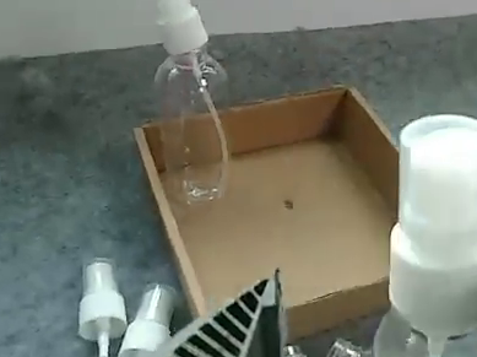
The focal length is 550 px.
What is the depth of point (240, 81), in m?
0.427
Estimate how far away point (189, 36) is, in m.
0.275
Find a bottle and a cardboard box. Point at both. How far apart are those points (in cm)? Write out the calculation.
Bottle: at (191, 80), depth ~ 29.1 cm
Cardboard box: at (305, 209), depth ~ 34.9 cm
Offset in the image plane ~ 9.0 cm
Depth offset = 34.9 - 29.1 = 5.8 cm
Total distance = sqrt(offset in the image plane**2 + depth offset**2) = sqrt(9.0**2 + 5.8**2) = 10.7 cm
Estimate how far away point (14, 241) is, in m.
0.317
